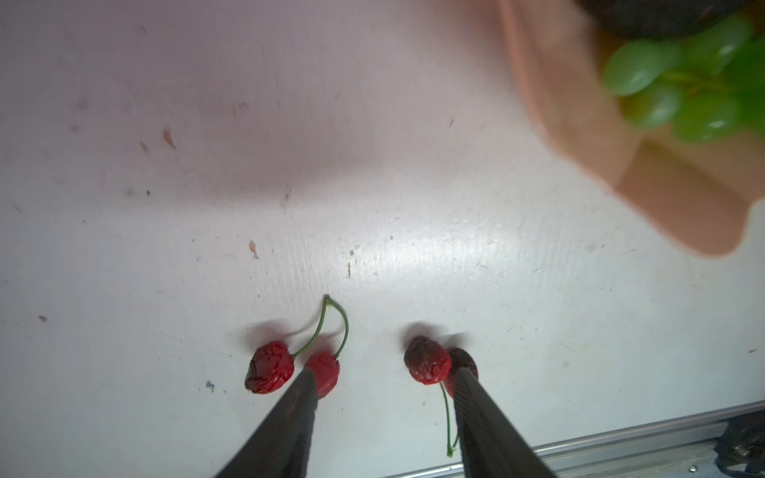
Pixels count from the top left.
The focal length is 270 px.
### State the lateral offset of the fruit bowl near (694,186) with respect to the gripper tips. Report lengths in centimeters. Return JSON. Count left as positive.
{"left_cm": -13.5}

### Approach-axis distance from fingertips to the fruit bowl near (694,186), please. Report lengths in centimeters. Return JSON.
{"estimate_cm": 4.9}

